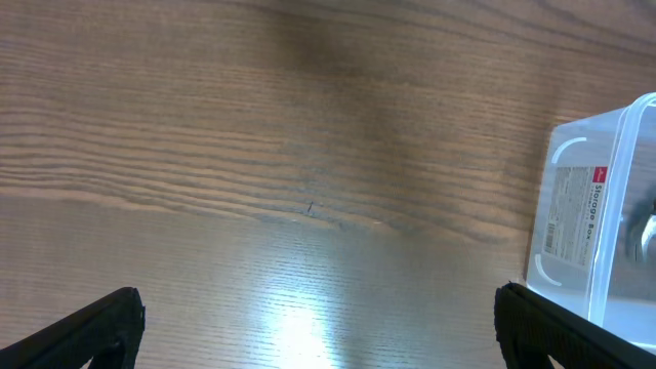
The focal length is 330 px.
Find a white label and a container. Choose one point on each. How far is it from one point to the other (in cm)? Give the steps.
White label: at (577, 196), depth ≈ 25.3 cm
Container: at (598, 190), depth ≈ 23.0 cm
Offset in the image plane ≈ 0.6 cm
Depth offset = 25.3 − 23.0 = 2.3 cm
Straight-line distance = √(offset in the image plane² + depth offset²) = √(0.6² + 2.3²) = 2.4 cm
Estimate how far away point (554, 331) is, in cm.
7.0
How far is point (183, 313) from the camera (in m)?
0.32
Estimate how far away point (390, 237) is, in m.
0.32
